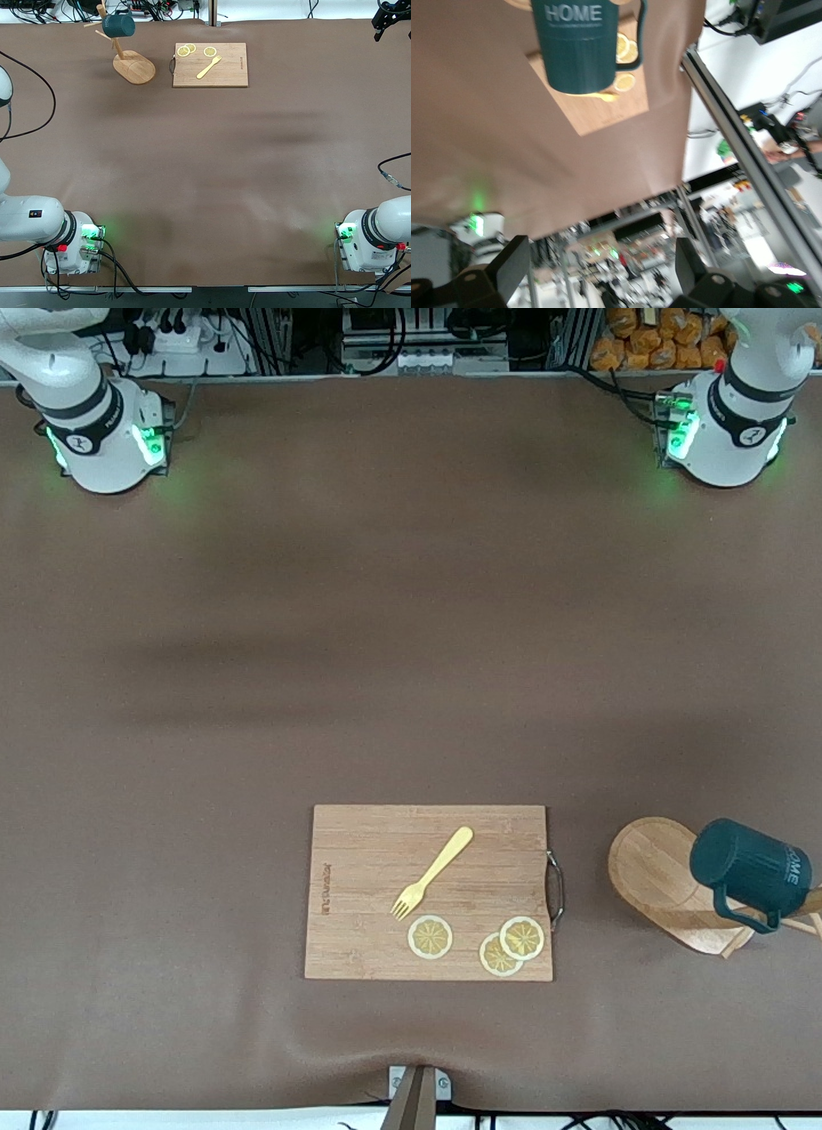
How much lateral travel brings the tool tip in line with the cup near (575, 48)?
Options: 2.7 centimeters to the right | 2.7 centimeters to the left
2.7 centimeters to the left
Question for the scene: gripper goes 3 centimeters ahead in its facing direction — is the cup near (575, 48) still beyond it?
Options: Yes | No
Yes
What's the image-vertical offset of the cup near (575, 48) from the gripper's line in the wrist camera?
Options: 15.0 centimeters up | 15.0 centimeters down
15.0 centimeters up
